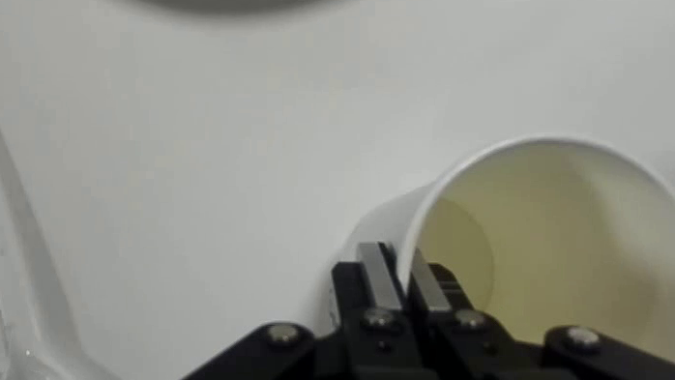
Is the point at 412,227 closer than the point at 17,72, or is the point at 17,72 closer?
the point at 412,227

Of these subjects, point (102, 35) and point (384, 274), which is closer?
point (384, 274)

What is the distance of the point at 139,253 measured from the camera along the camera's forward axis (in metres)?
0.27

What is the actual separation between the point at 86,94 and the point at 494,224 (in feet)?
0.53

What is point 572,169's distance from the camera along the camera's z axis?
0.19m

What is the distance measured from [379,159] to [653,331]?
0.11 metres

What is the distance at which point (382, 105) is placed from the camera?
0.893 ft

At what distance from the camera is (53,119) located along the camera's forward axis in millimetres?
274

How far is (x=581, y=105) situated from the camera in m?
0.27

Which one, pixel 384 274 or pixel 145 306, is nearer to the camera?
pixel 384 274

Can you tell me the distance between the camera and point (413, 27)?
272mm

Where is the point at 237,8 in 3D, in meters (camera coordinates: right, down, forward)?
(-0.039, -0.070, 0.273)

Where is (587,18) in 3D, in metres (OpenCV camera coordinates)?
(0.090, -0.062, 0.271)

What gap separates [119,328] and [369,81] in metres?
0.14

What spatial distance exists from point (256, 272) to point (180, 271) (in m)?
0.03

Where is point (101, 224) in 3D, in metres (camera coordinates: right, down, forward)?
(-0.094, 0.014, 0.274)

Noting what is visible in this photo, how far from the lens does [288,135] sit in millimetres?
273

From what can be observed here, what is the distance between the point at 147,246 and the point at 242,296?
42 millimetres

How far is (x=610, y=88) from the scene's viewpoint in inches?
10.66

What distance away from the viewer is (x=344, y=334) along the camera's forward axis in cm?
13.0
